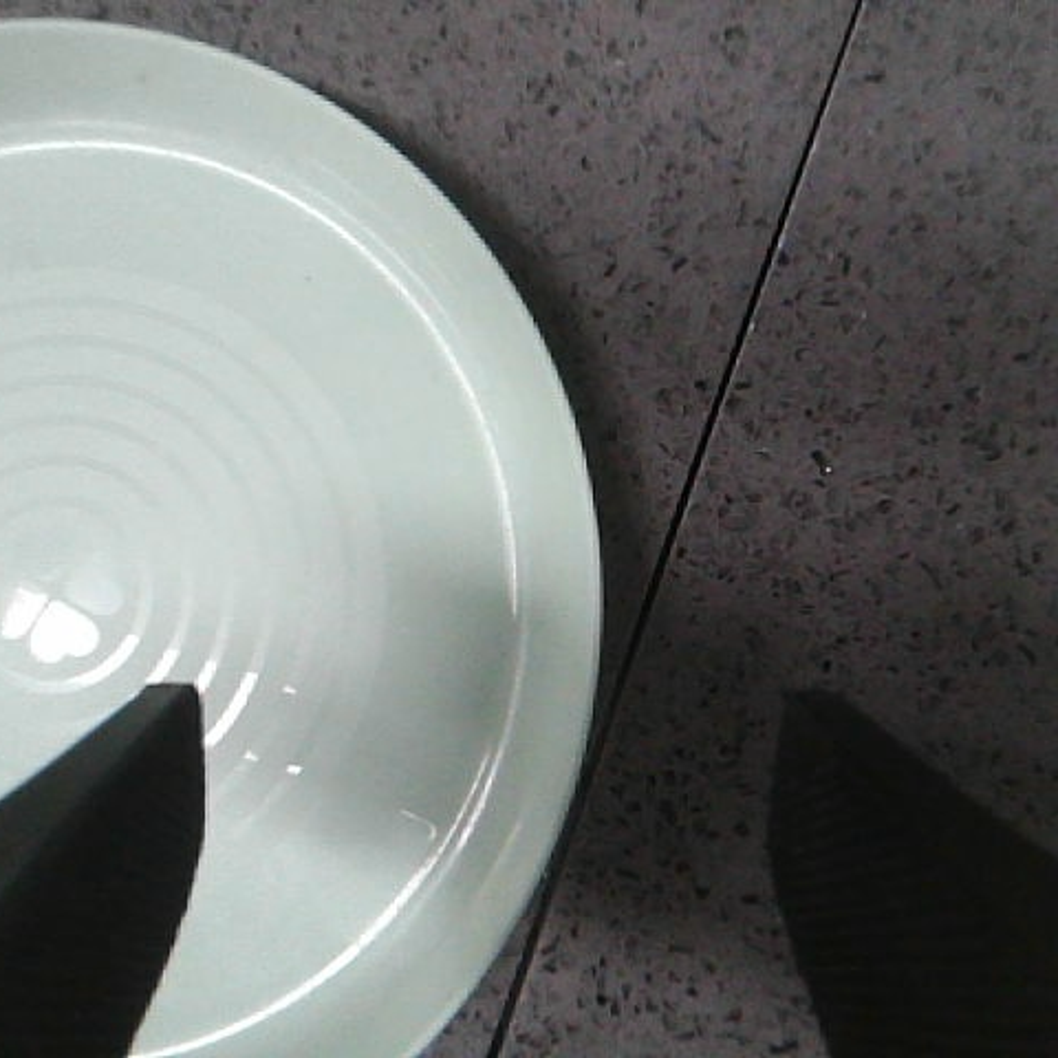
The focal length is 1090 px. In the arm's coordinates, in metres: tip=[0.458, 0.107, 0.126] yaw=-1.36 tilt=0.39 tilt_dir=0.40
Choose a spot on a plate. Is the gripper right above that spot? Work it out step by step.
Plate: pixel (173, 391)
Where the gripper would land: (519, 671)
Offset right in the picture ≈ -0.062 m
Offset up in the picture ≈ 0.048 m
Picture right, in the arm's axes = (cos(yaw), sin(yaw)) = (cos(-1.36), sin(-1.36)) = (0.209, -0.978)
Picture up, in the arm's axes = (-sin(yaw), cos(yaw)) = (0.978, 0.209)
Move = offset right · picture right + offset up · picture up = -0.062 · (0.209, -0.978) + 0.048 · (0.978, 0.209) = (0.034, 0.071) m
New position = tip + move = (0.458, 0.107) + (0.034, 0.071) = (0.492, 0.178) m
Length of the move = √(0.034² + 0.071²) = 0.079 m
Lined up (within 0.02 m)? 0.079 ≥ 0.02, so no
